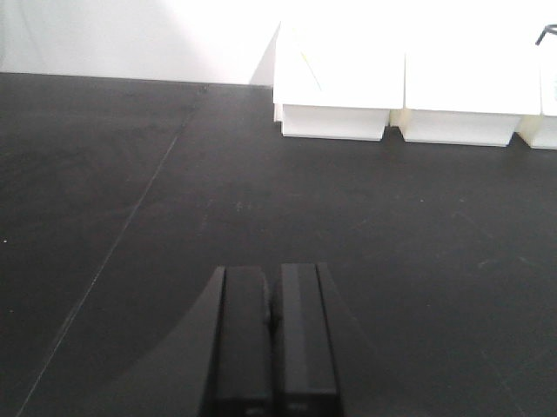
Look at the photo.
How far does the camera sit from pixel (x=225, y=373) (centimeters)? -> Approximately 7.8 cm.
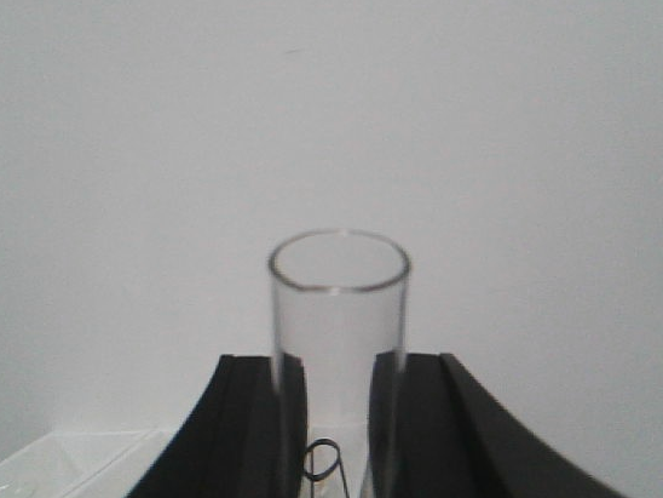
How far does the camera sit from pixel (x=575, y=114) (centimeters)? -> Approximately 57.6 cm.
